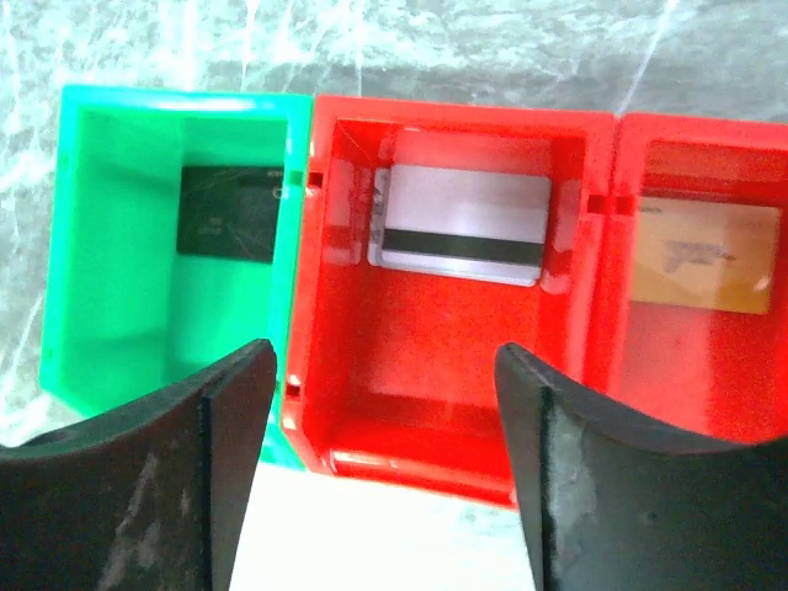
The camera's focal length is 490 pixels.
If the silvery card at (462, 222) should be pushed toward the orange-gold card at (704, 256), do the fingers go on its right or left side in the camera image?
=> left
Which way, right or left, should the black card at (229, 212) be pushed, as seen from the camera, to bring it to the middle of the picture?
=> right
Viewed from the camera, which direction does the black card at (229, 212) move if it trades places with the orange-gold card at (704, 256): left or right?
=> right
